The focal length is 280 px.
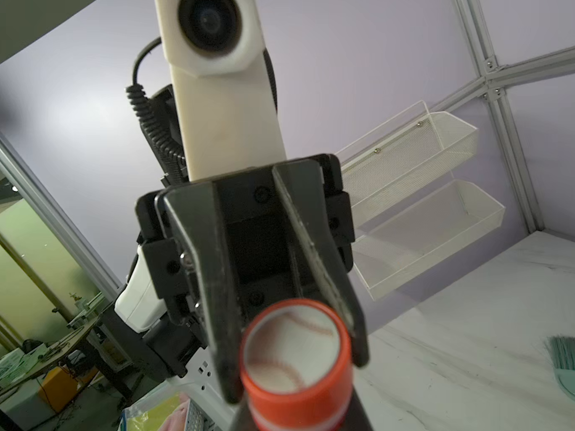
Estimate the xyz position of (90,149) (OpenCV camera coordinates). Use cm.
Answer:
(-43.8, -13.8, 64.7)

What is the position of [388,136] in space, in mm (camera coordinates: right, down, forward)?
(239, -176, 665)

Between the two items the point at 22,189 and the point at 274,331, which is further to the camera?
the point at 22,189

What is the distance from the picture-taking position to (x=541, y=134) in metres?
0.61

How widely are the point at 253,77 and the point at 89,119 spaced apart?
67.1 centimetres

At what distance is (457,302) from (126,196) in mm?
826

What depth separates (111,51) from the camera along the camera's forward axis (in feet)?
1.98

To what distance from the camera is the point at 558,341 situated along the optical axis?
1.560 feet

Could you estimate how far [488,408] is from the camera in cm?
46.2

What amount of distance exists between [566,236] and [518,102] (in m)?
0.33

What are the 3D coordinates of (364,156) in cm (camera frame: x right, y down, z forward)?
(18.2, -12.9, 65.7)

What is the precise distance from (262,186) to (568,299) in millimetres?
718

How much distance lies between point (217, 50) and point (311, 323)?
0.10 meters

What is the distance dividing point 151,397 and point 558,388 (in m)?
1.03

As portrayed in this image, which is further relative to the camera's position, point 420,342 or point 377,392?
point 420,342

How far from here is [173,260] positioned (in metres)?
0.14

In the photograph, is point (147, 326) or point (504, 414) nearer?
point (147, 326)

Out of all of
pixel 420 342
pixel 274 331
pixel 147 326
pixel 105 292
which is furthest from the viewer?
pixel 105 292

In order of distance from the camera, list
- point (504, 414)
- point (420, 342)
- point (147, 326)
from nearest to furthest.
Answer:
point (147, 326), point (504, 414), point (420, 342)

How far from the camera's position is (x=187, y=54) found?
0.11 metres

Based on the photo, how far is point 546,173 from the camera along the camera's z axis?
2.118ft

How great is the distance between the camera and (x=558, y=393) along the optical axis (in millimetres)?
427

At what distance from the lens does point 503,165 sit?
0.72m
